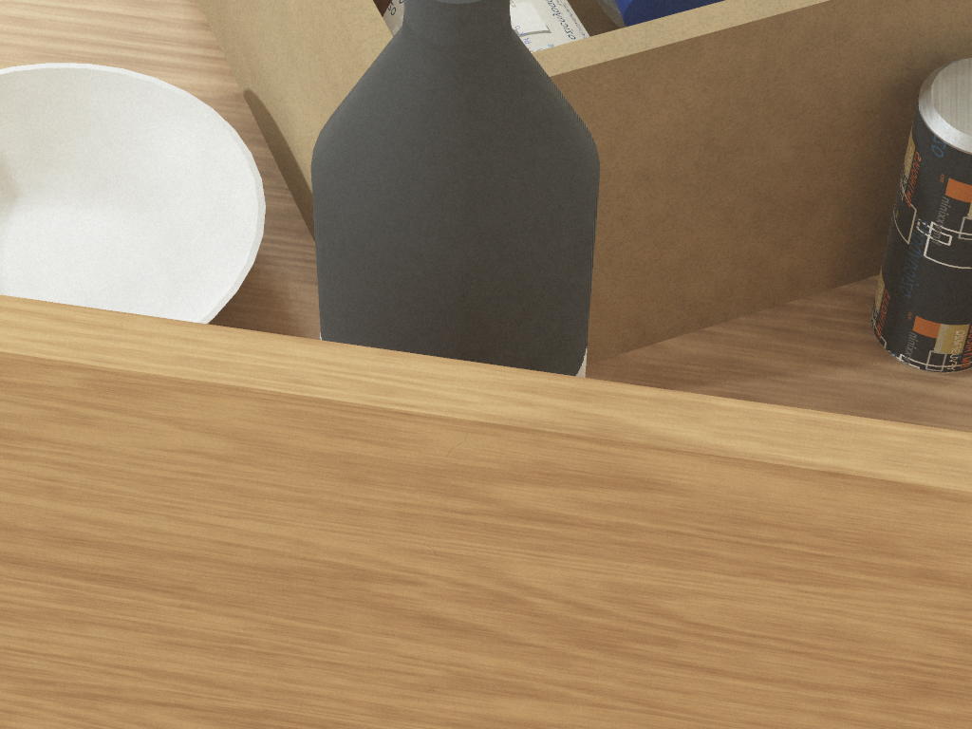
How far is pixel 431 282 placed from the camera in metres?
0.69

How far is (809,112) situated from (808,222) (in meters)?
0.07

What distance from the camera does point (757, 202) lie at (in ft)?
3.06

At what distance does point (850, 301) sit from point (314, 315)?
22.5cm

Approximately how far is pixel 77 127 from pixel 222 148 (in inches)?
2.83

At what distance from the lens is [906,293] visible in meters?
0.94

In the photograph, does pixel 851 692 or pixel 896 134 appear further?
pixel 896 134

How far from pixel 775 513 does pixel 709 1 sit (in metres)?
0.44

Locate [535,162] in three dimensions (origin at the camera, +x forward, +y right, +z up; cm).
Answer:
(68.6, 1.4, 5.9)

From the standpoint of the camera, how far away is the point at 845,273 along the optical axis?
0.99 meters

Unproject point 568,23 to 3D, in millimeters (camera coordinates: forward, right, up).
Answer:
(985, 34, 142)

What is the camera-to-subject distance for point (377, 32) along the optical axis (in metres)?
0.85

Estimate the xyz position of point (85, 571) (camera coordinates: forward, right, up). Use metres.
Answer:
(0.725, -0.123, -0.064)

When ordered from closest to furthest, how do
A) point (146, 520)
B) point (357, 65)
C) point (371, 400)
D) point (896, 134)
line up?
point (371, 400) < point (146, 520) < point (357, 65) < point (896, 134)

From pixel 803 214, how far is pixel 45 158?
329 mm

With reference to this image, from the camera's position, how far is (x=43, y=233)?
3.302 ft

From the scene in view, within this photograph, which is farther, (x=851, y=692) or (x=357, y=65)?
(x=357, y=65)

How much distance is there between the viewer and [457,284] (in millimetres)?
693

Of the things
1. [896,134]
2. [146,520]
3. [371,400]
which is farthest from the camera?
[896,134]

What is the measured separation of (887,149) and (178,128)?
0.30m

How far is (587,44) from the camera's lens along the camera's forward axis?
2.769 feet

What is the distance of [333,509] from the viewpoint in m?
0.68

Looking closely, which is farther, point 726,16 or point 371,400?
point 726,16
